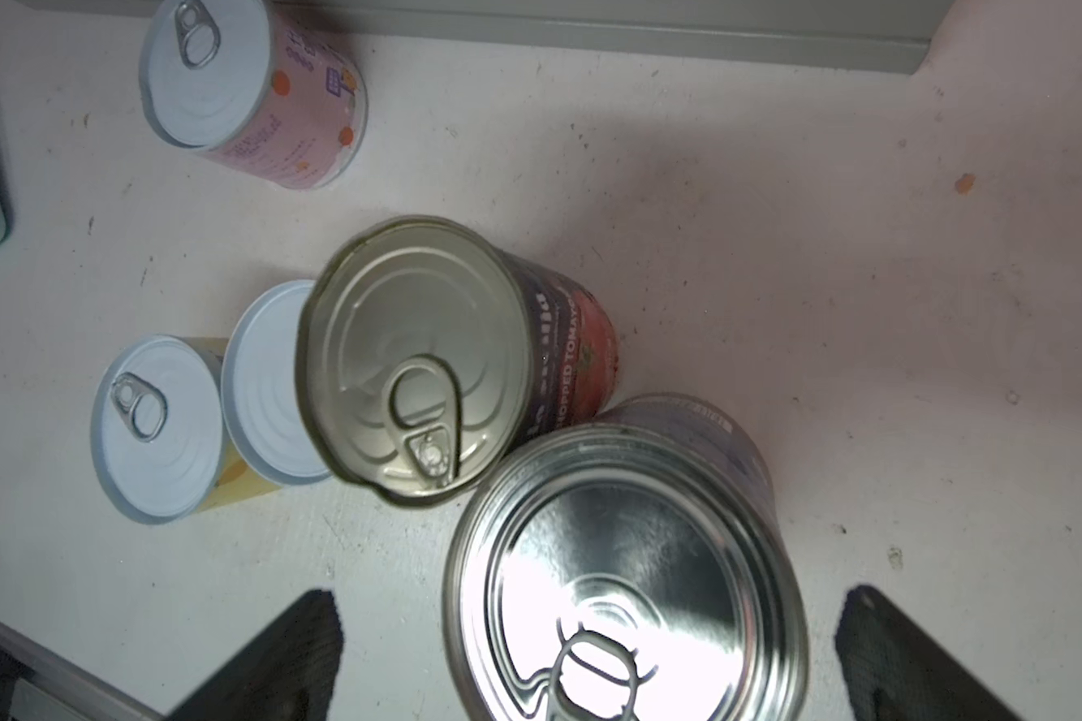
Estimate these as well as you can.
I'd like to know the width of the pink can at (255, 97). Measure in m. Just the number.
0.066
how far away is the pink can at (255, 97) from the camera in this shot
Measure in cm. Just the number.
23.0
